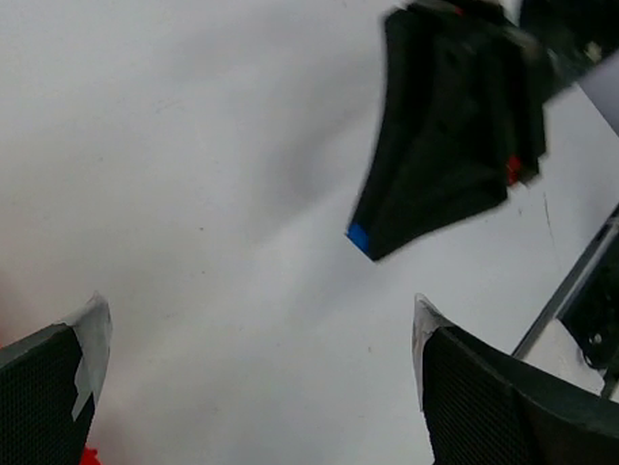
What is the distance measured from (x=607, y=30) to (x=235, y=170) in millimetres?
294

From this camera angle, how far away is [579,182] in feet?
2.282

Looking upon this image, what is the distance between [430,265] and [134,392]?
0.306 meters

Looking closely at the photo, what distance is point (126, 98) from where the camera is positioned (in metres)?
0.442

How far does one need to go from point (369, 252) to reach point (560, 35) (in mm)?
139

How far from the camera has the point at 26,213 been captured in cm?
37.3

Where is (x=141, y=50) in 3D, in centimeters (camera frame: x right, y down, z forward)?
(-14.9, -16.0, 46.5)

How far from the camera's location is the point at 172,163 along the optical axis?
441 mm

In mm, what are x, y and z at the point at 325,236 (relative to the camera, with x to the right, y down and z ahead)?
(14, 4, 487)

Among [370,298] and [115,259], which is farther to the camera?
[370,298]

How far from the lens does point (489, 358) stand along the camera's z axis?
10.6 cm

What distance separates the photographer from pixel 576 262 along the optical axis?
25.18 inches

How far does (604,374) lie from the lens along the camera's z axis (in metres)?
0.593

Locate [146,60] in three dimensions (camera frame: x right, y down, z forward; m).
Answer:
(-0.144, -0.151, 0.464)

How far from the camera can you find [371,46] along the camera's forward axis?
1.980 ft

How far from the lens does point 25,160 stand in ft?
1.265

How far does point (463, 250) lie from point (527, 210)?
123mm

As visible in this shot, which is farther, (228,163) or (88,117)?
(228,163)

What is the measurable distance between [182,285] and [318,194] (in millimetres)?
161

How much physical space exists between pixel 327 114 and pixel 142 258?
9.55 inches

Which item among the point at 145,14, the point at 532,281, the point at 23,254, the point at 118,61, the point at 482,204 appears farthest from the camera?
the point at 532,281

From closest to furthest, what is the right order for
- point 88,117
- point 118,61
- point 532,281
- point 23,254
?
point 23,254 < point 88,117 < point 118,61 < point 532,281

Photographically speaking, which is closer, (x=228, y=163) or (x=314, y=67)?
(x=228, y=163)
